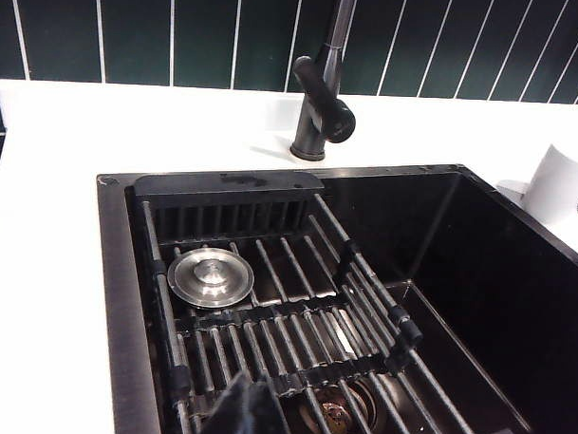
Depth of pixel 265,181 from the viewer? Tell me briefly.
Around 19.4 inches.
How far from the camera would you say pixel 363,362 is? Tell me briefly.
It's 15.7 inches away.
From the camera, how far is pixel 419,306? Tell me briefly.
About 26.2 inches from the camera.
is the round steel strainer lid located at 210,277 further away than 9 inches from cam
(Y/N)
Y
Quick one: depth of the black roll-up rack located at 279,322? Tell me briefly.
Approximately 16.5 inches.
Estimate, in the real 3D scene, the distance from the black roll-up rack located at 279,322 to the round steel strainer lid located at 210,277. Tell me briefly.
Looks like 3.2 inches.
How far from the camera would you say pixel 375,27 is? Tell me briefly.
About 23.6 inches.
Which is the closer of the two, pixel 59,379 or pixel 482,53? Tell me briefly.
Pixel 59,379, I think.
